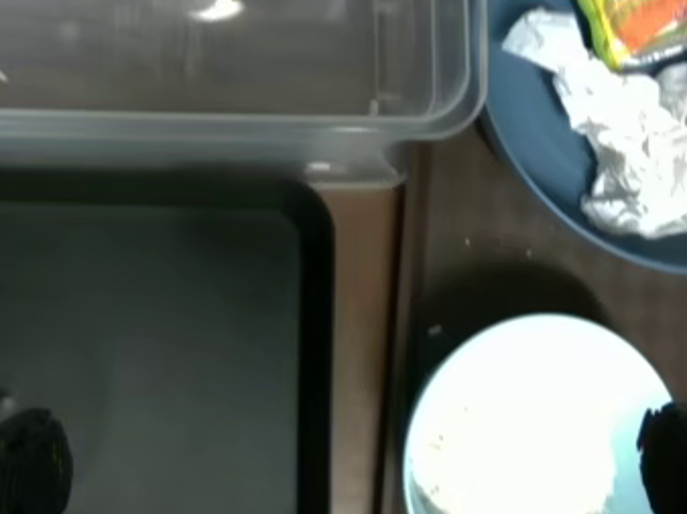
<question>Gripper needs to line up with the white tissue at column 673, row 151. Right or left?</question>
<answer>Right.</answer>
<question>Is it true that advancing the gripper 30 centimetres would make its fingertips overshoot the white tissue at column 673, row 151?</question>
<answer>Yes.</answer>
